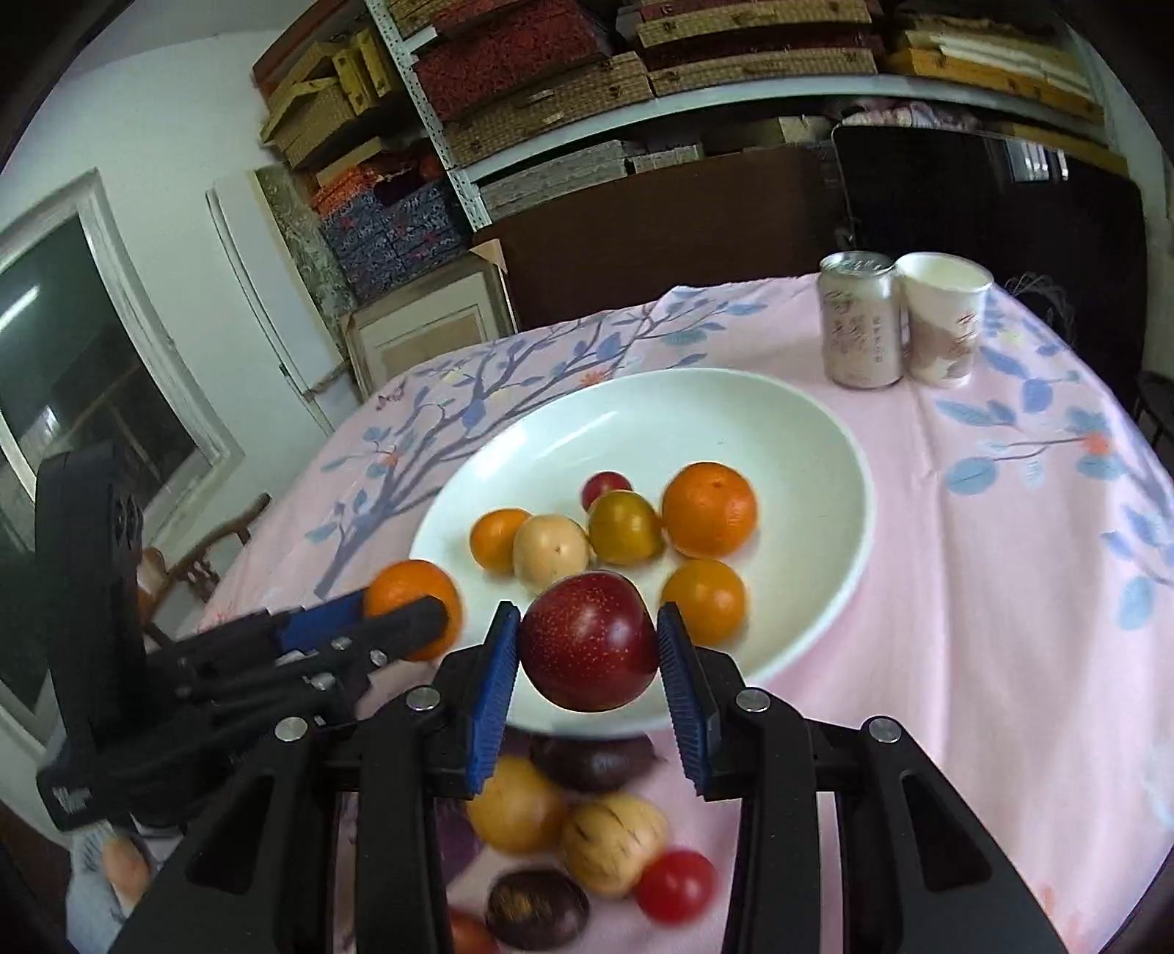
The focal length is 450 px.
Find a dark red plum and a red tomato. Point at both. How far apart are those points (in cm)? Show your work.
Dark red plum: at (591, 650), depth ≈ 10.4 cm
Red tomato: at (676, 885), depth ≈ 10.4 cm
Difference in the image plane ≈ 9.2 cm
Depth difference = 10.4 − 10.4 = 0.0 cm
Straight-line distance = √(difference in the image plane² + depth difference²) = √(9.2² + 0.0²) = 9.2 cm
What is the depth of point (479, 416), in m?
0.44
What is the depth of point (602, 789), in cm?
13.7
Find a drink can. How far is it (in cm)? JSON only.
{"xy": [861, 320], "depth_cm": 24.4}
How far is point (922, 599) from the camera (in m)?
0.16
